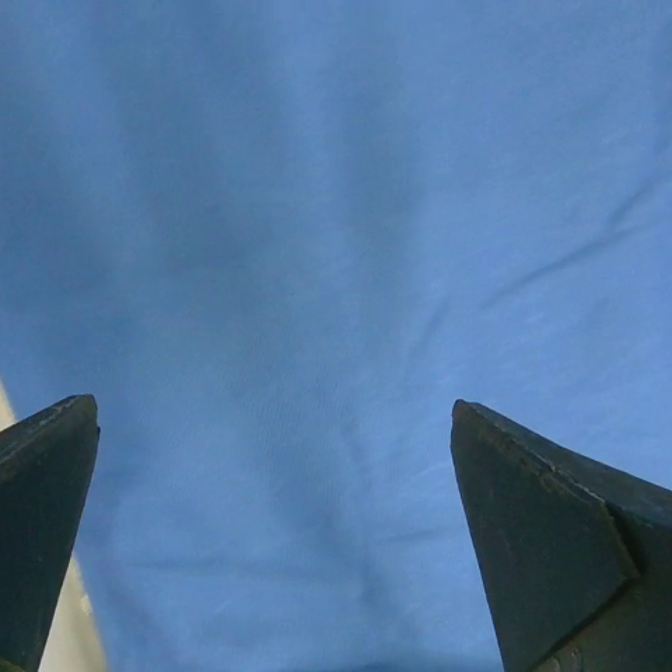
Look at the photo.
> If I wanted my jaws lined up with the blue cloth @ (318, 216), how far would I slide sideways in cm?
Right by 1.6 centimeters
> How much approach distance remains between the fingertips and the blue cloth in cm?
9.6 centimeters
